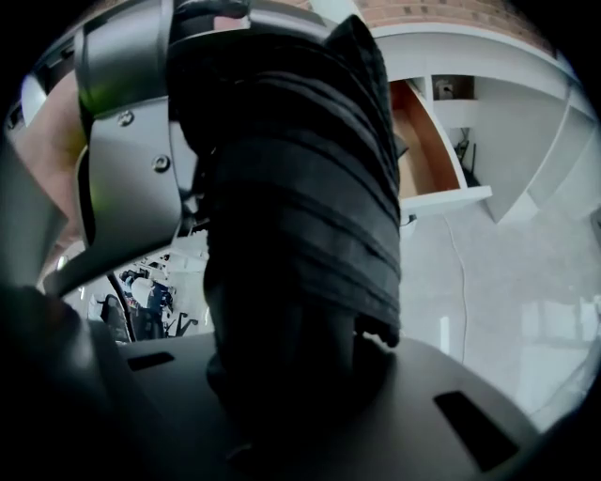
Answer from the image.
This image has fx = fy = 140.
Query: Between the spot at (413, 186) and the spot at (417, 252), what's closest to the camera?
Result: spot at (413, 186)
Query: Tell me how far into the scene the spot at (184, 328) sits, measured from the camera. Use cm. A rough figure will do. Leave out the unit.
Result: 111
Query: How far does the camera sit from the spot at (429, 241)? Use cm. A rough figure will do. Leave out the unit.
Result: 54
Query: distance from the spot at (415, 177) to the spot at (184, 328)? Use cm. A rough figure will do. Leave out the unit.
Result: 202
